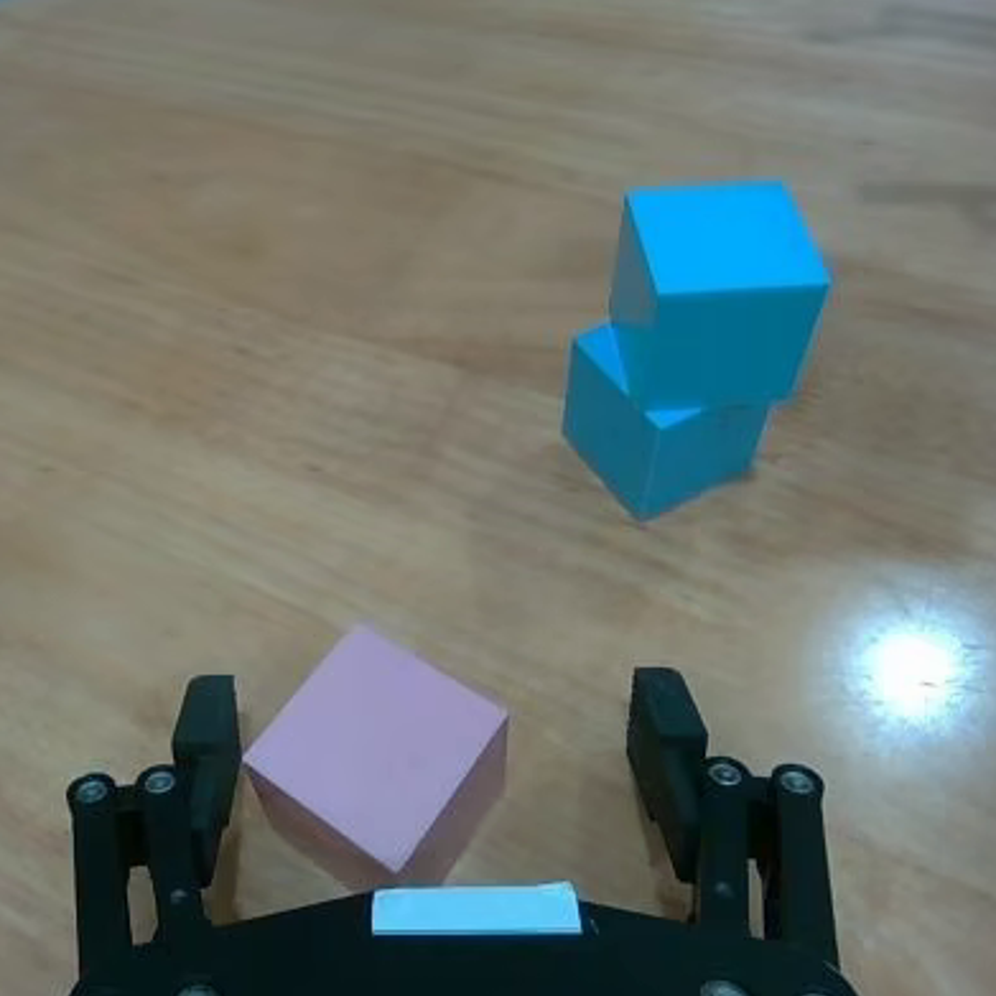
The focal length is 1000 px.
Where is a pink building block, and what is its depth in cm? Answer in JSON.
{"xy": [375, 755], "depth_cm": 15.2}
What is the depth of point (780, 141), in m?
0.30
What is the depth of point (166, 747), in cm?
18.9
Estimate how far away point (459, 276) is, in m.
0.27
